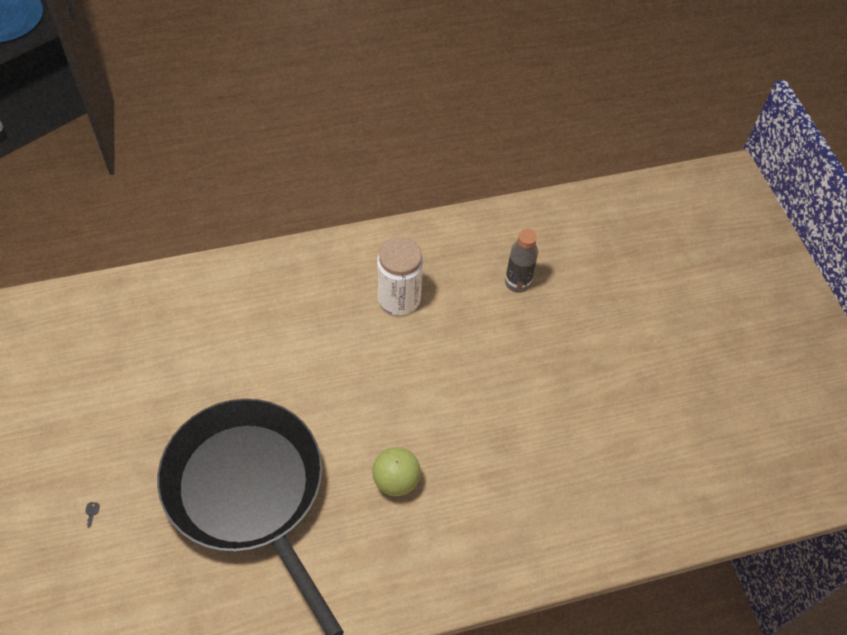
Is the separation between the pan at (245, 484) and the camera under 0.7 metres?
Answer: no
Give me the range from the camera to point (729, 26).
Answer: ~3.30 metres
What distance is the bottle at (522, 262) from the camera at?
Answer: ~1.55 metres
